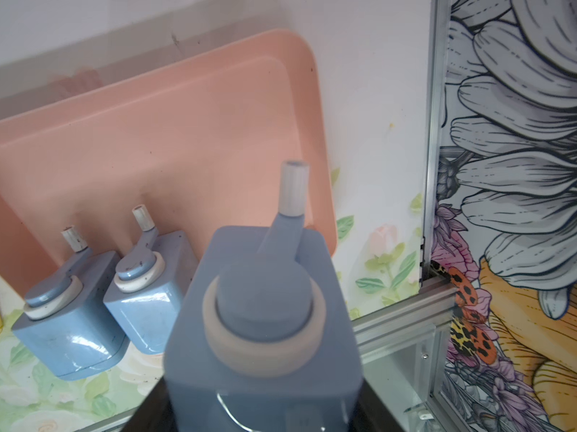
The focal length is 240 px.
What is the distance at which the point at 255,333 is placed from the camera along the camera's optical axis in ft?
0.198

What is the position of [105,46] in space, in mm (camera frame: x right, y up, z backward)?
(-132, 113, -162)

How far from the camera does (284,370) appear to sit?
61mm

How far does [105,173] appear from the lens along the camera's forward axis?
0.619 feet

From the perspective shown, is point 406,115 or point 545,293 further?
point 545,293

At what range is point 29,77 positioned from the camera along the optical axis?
154 millimetres

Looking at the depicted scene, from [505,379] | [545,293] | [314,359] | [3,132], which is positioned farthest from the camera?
[505,379]

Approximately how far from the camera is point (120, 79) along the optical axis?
0.172m

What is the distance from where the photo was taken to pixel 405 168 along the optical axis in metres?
0.281

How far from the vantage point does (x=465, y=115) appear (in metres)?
0.299

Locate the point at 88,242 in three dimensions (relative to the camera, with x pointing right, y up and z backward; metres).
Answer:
(-0.187, -0.024, -0.205)

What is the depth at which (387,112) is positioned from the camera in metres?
0.249

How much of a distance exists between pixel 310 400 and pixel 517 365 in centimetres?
41.6

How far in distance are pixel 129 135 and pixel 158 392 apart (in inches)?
7.28

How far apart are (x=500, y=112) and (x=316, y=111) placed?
0.648 ft

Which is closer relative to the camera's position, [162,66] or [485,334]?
[162,66]

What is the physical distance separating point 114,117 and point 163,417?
0.648ft

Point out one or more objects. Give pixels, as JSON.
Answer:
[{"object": "held sharpener", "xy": [264, 318]}]
